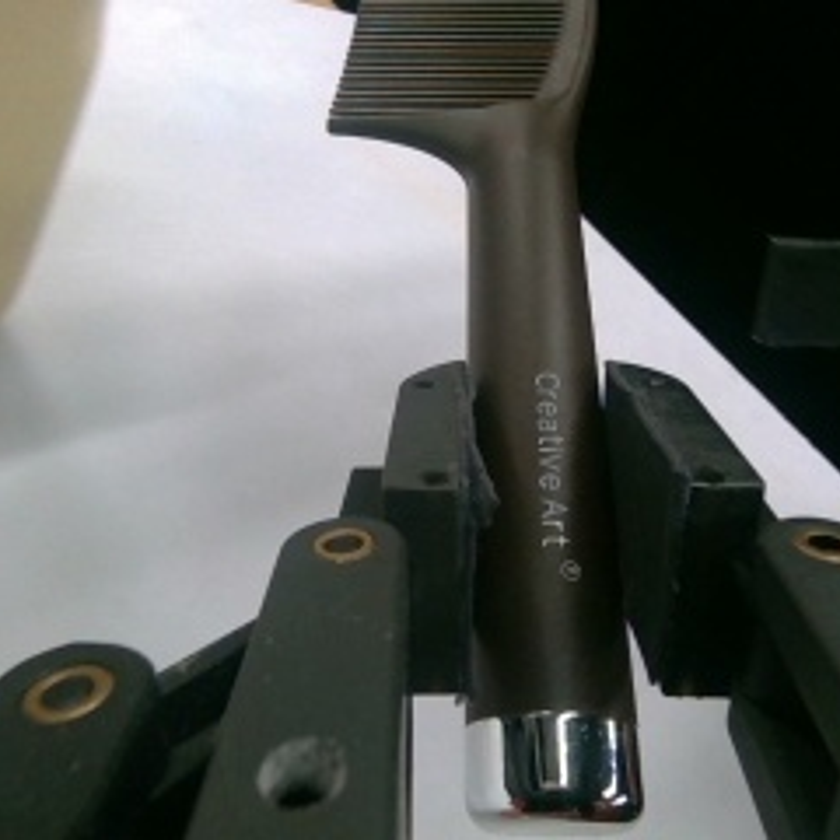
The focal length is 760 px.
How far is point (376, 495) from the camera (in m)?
0.092
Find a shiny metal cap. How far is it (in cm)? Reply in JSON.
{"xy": [554, 761], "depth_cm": 7.6}
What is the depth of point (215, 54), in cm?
32.9
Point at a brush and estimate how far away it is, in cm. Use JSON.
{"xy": [467, 68], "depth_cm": 14.4}
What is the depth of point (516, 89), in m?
0.138
